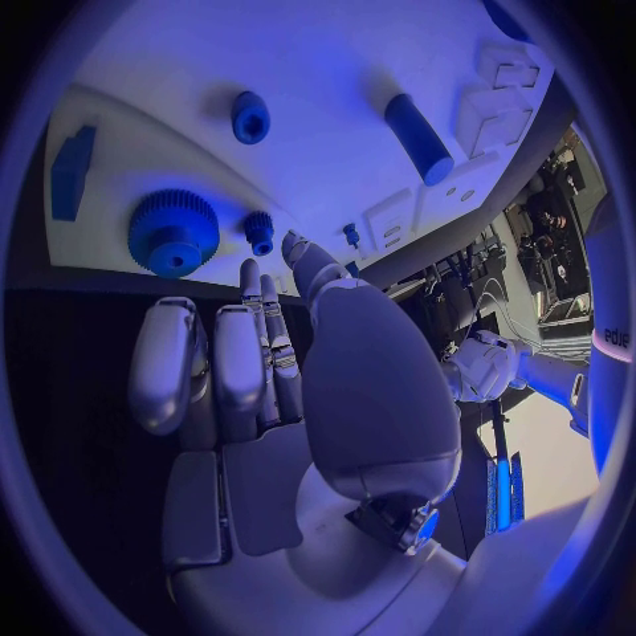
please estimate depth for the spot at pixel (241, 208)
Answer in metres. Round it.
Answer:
~0.11 m
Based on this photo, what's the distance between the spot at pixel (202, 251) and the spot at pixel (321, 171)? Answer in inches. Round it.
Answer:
~4 in
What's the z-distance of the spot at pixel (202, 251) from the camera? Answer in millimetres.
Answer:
~103 mm
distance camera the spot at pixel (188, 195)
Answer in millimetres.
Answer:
~77 mm
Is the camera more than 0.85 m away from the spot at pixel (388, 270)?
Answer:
nope
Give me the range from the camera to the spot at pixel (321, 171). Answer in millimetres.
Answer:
~100 mm
